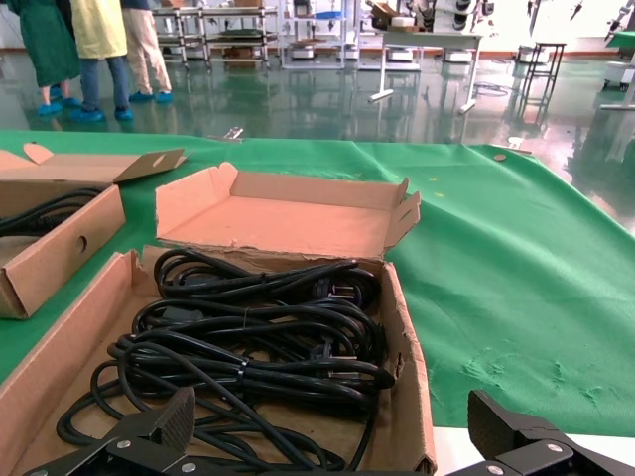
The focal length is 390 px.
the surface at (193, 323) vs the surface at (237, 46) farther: the surface at (237, 46)
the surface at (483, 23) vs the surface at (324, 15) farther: the surface at (324, 15)
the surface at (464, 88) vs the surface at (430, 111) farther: the surface at (464, 88)
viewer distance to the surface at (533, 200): 53 centimeters
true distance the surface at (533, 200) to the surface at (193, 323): 47 centimeters
